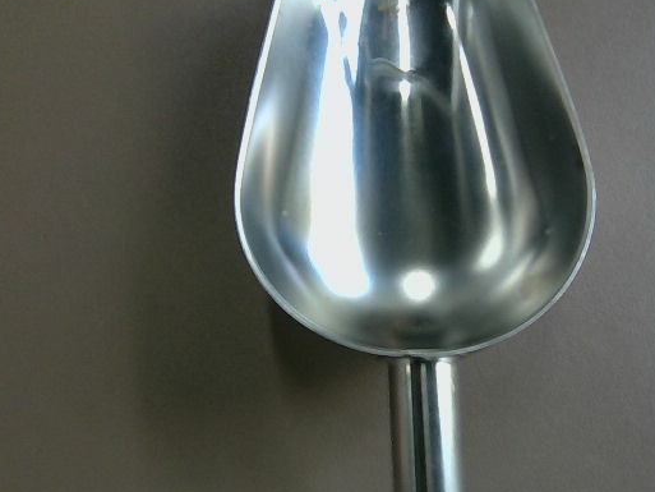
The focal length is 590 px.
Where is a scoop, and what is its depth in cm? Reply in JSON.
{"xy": [416, 180], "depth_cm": 18.0}
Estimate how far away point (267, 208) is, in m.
0.164
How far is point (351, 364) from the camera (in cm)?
19.7
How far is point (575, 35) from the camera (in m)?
0.208
